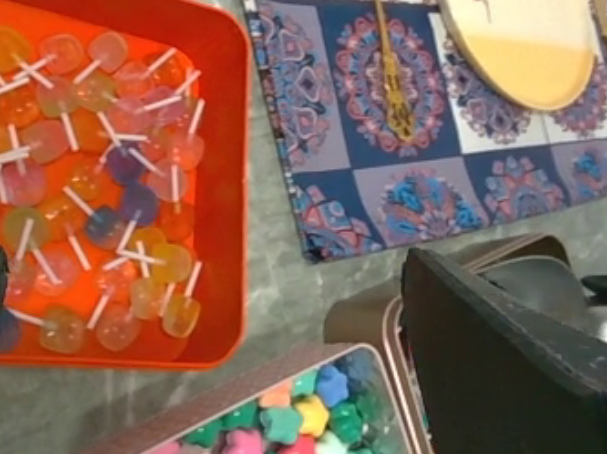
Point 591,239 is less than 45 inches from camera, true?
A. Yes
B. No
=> A
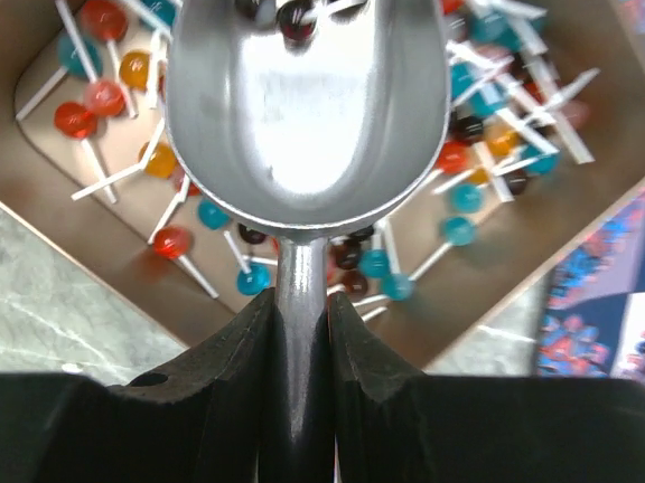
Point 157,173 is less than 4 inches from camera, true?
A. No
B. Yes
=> A
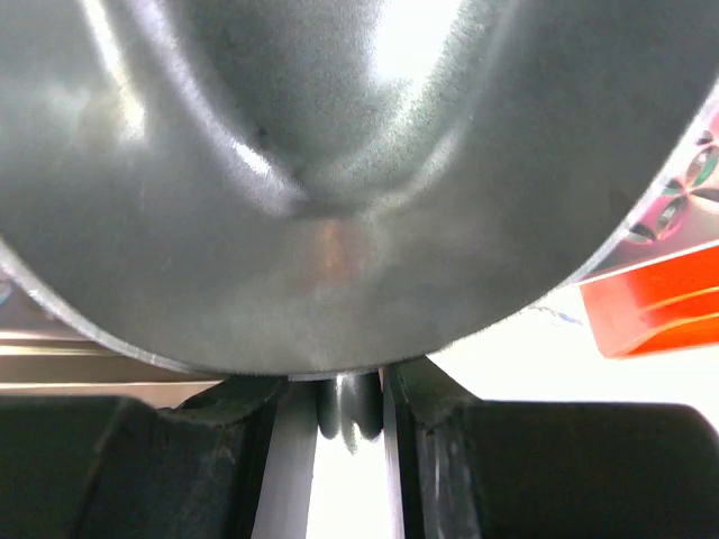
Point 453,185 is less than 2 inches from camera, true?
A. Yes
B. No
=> B
